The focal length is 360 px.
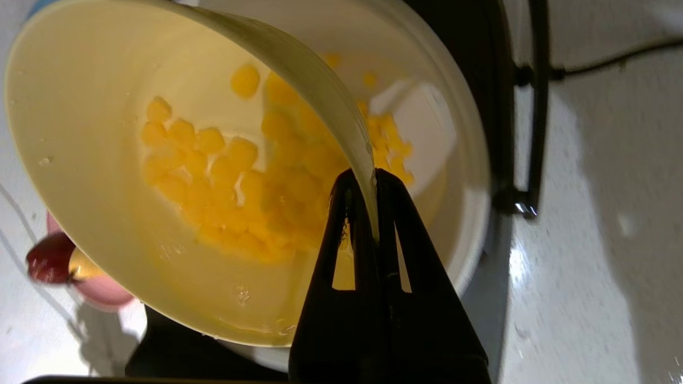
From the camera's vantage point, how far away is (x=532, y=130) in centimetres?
31.5

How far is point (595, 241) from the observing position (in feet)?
1.029

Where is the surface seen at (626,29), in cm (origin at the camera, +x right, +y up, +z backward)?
(21.3, 12.1, -27.3)

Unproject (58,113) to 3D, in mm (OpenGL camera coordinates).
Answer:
(-120, 34, -151)

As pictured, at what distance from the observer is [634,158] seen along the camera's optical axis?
0.291 m

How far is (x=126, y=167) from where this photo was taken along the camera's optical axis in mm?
185

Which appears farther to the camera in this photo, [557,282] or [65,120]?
[557,282]

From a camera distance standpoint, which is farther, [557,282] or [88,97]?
[557,282]

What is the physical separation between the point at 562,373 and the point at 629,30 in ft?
0.976

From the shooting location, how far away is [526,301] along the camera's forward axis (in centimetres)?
34.4

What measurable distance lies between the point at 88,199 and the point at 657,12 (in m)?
0.385

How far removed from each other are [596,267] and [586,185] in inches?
2.89

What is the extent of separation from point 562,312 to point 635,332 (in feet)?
0.180

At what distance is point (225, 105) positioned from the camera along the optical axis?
0.555ft

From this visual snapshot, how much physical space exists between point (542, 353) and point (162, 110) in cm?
37.8

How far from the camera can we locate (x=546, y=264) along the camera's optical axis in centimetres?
33.2

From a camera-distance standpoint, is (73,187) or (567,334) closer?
(73,187)

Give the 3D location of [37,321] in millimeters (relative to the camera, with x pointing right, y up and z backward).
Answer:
(-561, -239, -649)

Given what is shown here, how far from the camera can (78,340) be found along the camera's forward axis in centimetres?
61.3

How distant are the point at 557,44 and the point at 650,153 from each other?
113mm

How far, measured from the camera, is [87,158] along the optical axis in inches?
6.71
